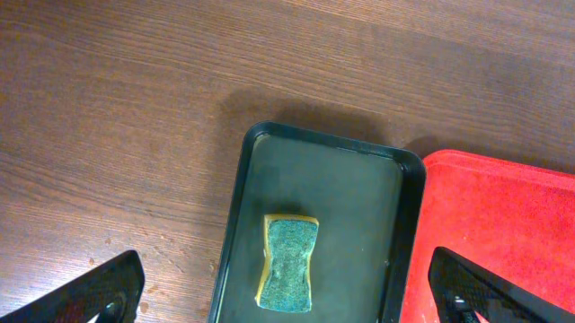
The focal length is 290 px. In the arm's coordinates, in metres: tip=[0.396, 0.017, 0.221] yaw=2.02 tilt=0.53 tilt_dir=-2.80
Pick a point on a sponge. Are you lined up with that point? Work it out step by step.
Sponge: pixel (290, 230)
Where the gripper would land: (274, 208)
Offset right in the image ≈ 0.016 m
Offset up in the image ≈ -0.020 m
Image right, in the arm's axes = (cos(yaw), sin(yaw)) = (cos(2.02), sin(2.02)) = (-0.434, 0.901)
Image up, in the arm's axes = (-sin(yaw), cos(yaw)) = (-0.901, -0.434)
Move = offset right × image right + offset up × image up = 0.016 × (-0.434, 0.901) + (-0.020) × (-0.901, -0.434) = (0.011, 0.023) m
Target = tip + move = (0.396, 0.017) + (0.011, 0.023) = (0.407, 0.040) m
Length of the move = √(0.011² + 0.023²) = 0.025 m
Lined up (within 0.02 m)? 0.025 ≥ 0.02, so no
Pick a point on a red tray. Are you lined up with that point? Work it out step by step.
Red tray: pixel (498, 213)
Where the gripper would land: (274, 208)
Offset right in the image ≈ 0.265 m
Offset up in the image ≈ -0.008 m
Image right, in the arm's axes = (cos(yaw), sin(yaw)) = (cos(2.02), sin(2.02)) = (-0.434, 0.901)
Image up, in the arm's axes = (-sin(yaw), cos(yaw)) = (-0.901, -0.434)
Move = offset right × image right + offset up × image up = 0.265 × (-0.434, 0.901) + (-0.008) × (-0.901, -0.434) = (-0.108, 0.242) m
Target = tip + move = (0.396, 0.017) + (-0.108, 0.242) = (0.288, 0.259) m
Length of the move = √((-0.108)² + 0.242²) = 0.265 m
Lined up (within 0.02 m)? 0.265 ≥ 0.02, so no
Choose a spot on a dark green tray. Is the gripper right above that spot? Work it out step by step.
Dark green tray: pixel (342, 180)
Where the gripper would land: (274, 208)
Offset right in the image ≈ 0.076 m
Offset up in the image ≈ 0.030 m
Image right, in the arm's axes = (cos(yaw), sin(yaw)) = (cos(2.02), sin(2.02)) = (-0.434, 0.901)
Image up, in the arm's axes = (-sin(yaw), cos(yaw)) = (-0.901, -0.434)
Move = offset right × image right + offset up × image up = 0.076 × (-0.434, 0.901) + 0.030 × (-0.901, -0.434) = (-0.060, 0.055) m
Target = tip + move = (0.396, 0.017) + (-0.060, 0.055) = (0.336, 0.072) m
Length of the move = √((-0.060)² + 0.055²) = 0.081 m
Lined up (within 0.02 m)? 0.081 ≥ 0.02, so no
